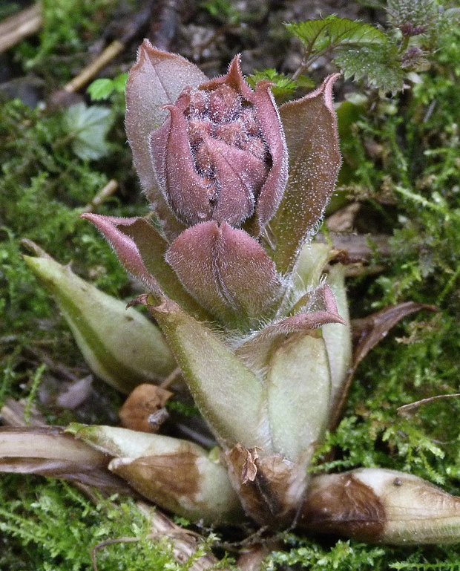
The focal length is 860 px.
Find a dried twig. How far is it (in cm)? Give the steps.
Position in the image: (95, 67)
Opposite edges: (67, 91), (122, 42)
Size in pixels = √((122 − 67)² + (91 − 42)²) = 74 px
Real size ≈ 1.7 cm
Distance from the camera = focal length × real size / size in pixels = 860 × 1.7 / 74 = 19.8 cm
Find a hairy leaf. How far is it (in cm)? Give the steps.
Position in the image: (335, 33)
Opposite edges: (288, 29), (386, 36)
Size in pixels = √((386 − 288)² + (36 − 29)²) = 98 px
Real size ≈ 1.7 cm
Distance from the camera = focal length × real size / size in pixels = 860 × 1.7 / 98 = 14.9 cm
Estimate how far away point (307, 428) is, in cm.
13.9
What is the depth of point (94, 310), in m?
0.149
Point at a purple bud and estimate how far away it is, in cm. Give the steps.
Position in the image: (222, 152)
Opposite edges: (219, 222), (235, 57)
Size in pixels = √((235 − 219)² + (222 − 57)²) = 166 px
Real size ≈ 2.5 cm
Distance from the camera = focal length × real size / size in pixels = 860 × 2.5 / 166 = 13.0 cm
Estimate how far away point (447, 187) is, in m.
0.172
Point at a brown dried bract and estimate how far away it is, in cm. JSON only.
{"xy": [144, 408], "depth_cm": 15.1}
